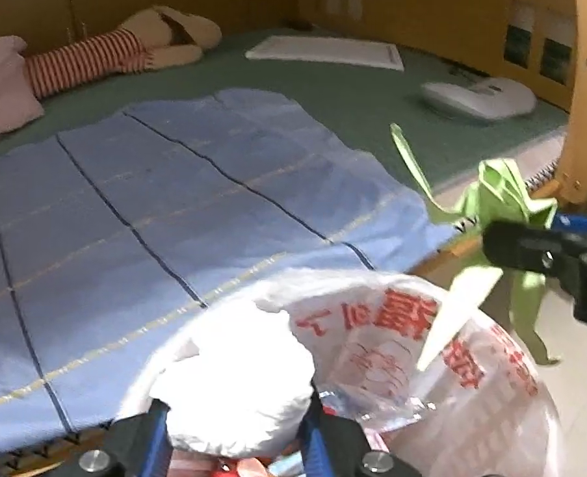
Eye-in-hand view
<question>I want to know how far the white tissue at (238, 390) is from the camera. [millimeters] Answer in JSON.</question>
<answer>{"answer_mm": 97}</answer>
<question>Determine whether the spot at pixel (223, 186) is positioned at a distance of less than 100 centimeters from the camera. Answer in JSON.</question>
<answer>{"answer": true}</answer>
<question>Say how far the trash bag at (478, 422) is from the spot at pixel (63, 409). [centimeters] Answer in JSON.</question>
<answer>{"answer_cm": 33.9}</answer>
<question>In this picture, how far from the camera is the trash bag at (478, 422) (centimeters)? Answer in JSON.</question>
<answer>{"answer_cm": 26.7}</answer>
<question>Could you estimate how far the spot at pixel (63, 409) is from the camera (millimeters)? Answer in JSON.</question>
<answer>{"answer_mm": 267}</answer>
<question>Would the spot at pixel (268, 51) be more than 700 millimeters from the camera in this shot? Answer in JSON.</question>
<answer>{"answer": true}</answer>
